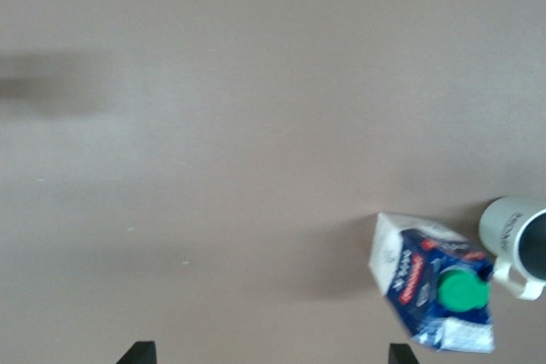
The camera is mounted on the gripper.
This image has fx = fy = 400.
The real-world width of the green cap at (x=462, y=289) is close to 3.7 cm.
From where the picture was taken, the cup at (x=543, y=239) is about 46.8 cm away.
